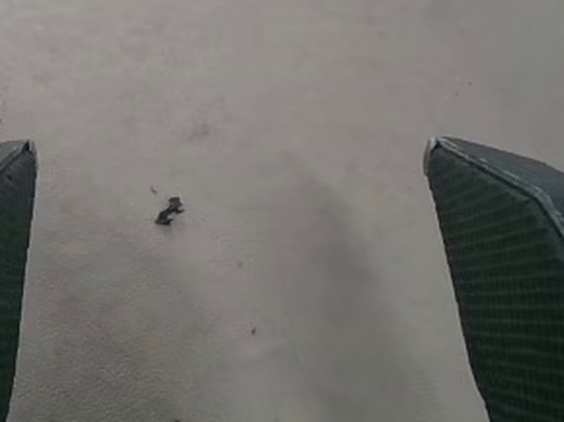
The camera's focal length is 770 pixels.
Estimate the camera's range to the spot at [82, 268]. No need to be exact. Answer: 11 cm
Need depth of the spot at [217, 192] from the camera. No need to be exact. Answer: 13 cm
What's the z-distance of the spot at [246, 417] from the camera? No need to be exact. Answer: 11 cm
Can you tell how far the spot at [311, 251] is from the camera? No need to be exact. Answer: 13 cm
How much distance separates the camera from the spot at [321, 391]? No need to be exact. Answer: 12 cm
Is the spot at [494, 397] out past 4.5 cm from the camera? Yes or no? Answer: yes
